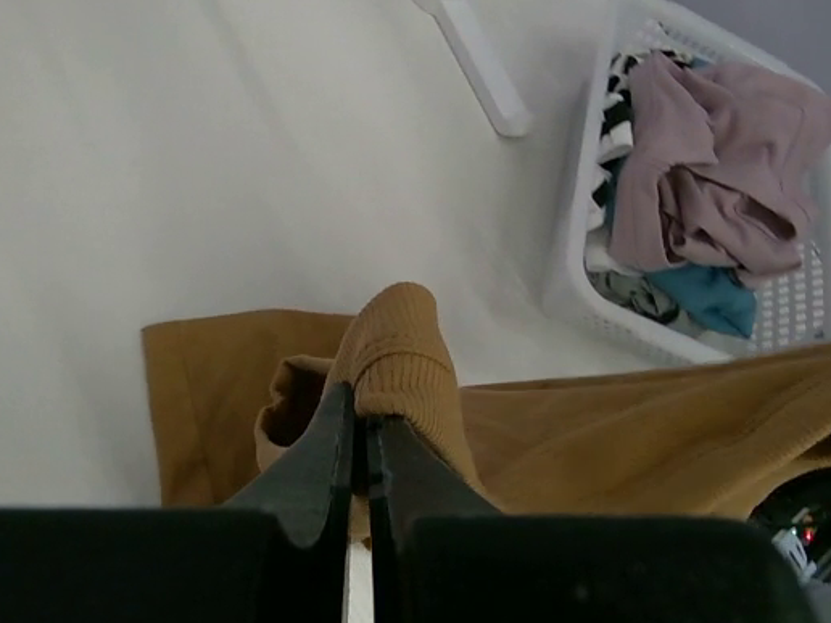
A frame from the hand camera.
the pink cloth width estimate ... 14 cm.
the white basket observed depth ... 54 cm.
